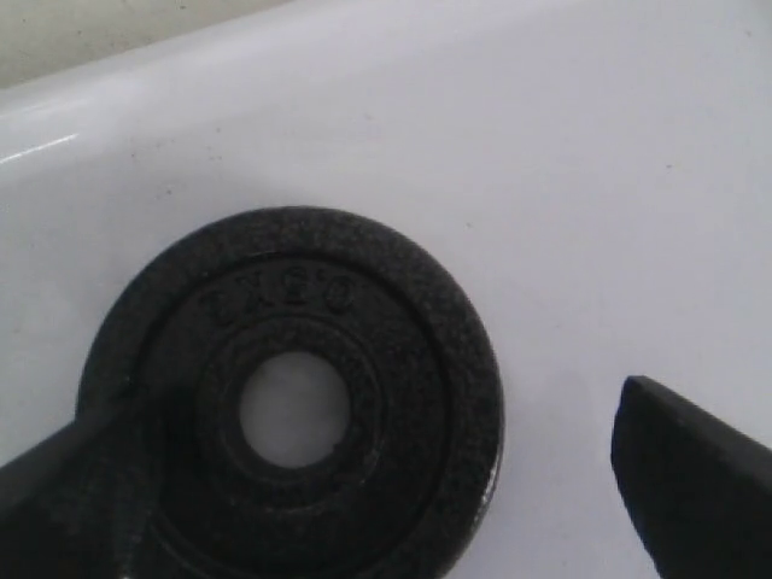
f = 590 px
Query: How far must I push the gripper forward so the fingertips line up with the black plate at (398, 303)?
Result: 0.8 centimeters.
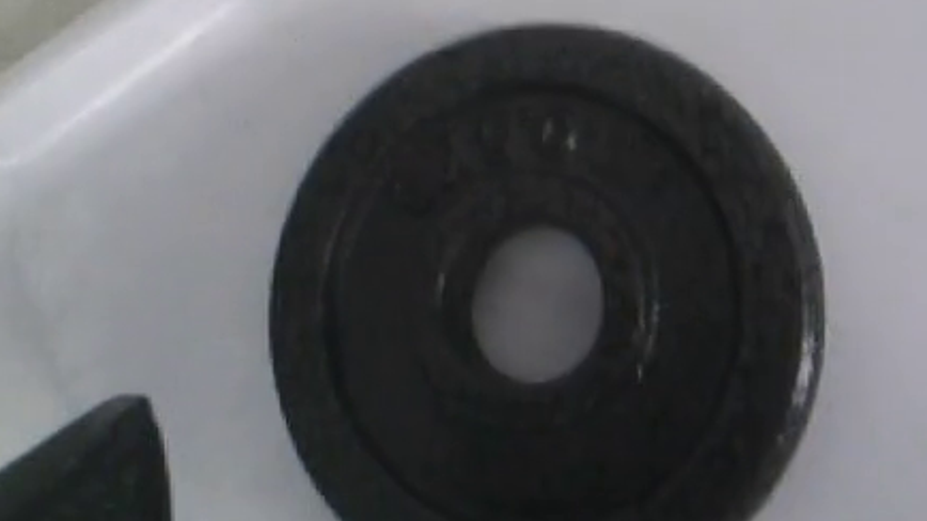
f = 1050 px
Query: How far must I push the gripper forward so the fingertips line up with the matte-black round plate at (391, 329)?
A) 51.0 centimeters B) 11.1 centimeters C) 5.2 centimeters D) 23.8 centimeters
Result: C)
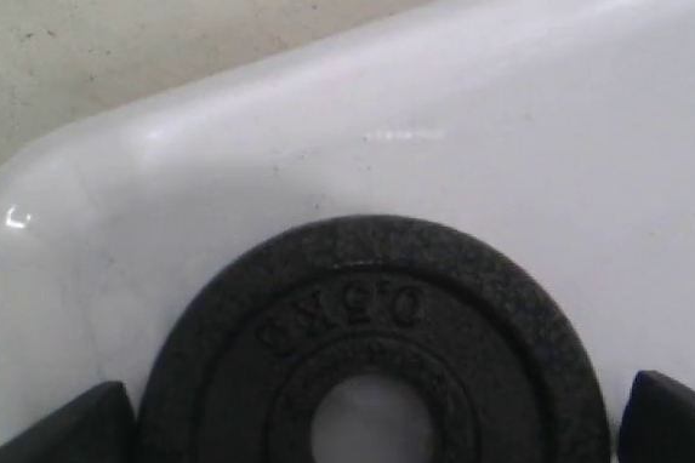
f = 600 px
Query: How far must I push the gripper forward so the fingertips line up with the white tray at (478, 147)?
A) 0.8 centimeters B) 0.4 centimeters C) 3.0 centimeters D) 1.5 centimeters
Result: C)
